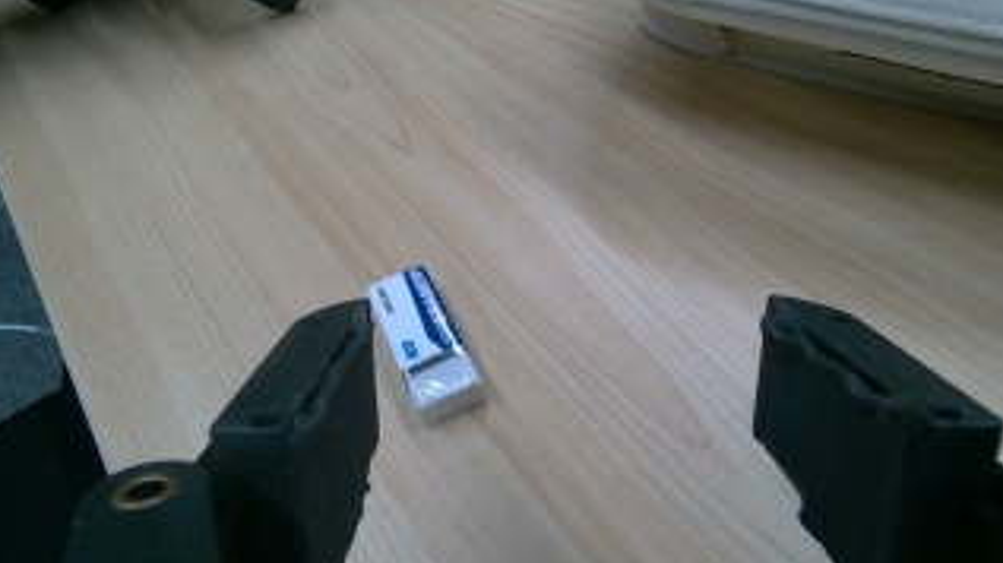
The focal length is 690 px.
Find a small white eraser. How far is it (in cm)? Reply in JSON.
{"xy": [438, 368], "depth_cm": 17.1}
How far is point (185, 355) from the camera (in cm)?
19.7
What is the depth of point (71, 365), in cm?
20.0
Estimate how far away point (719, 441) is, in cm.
16.2
